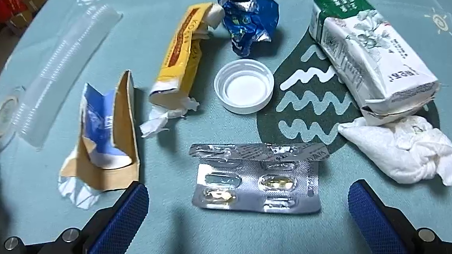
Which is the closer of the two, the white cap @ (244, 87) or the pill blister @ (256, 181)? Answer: pill blister
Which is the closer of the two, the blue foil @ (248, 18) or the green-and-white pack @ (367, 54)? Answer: green-and-white pack
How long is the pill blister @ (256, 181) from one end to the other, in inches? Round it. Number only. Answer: 3
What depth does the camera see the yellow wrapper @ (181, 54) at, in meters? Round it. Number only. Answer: 0.15
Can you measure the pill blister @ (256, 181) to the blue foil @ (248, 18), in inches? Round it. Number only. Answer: 5
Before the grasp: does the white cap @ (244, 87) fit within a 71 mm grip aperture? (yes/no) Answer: yes
